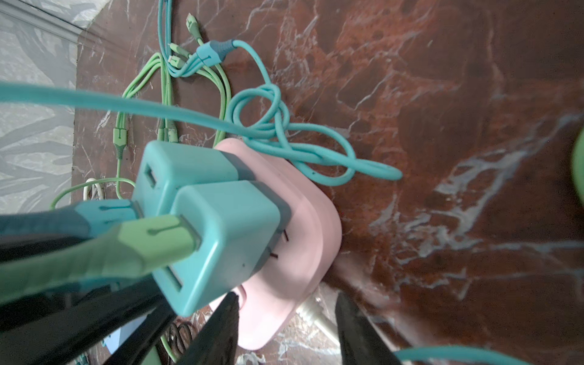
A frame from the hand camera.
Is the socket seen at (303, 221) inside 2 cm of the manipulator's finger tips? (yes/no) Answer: No
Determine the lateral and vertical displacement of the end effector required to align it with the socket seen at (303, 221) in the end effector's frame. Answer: 1.0 cm to the right and 3.1 cm up
